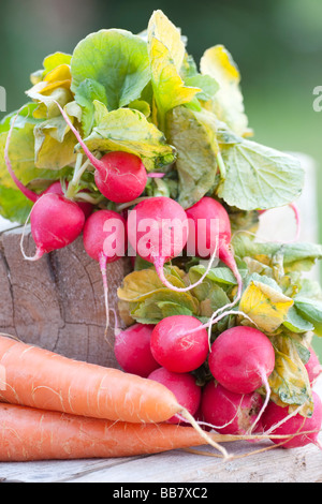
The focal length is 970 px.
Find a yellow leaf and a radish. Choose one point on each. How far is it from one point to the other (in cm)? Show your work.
Yellow leaf: pixel (227, 88), depth ≈ 55.8 cm
Radish: pixel (105, 243), depth ≈ 47.2 cm
Offset across the image ≈ 11.1 cm
Depth offset = 55.8 − 47.2 = 8.6 cm
Straight-line distance = √(offset across the image² + depth offset²) = √(11.1² + 8.6²) = 14.0 cm
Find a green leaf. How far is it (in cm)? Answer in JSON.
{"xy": [166, 67], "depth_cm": 46.2}
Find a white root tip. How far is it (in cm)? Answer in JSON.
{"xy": [204, 433], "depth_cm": 42.3}
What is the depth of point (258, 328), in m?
0.456
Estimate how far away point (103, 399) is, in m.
0.465
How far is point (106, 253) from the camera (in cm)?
47.3
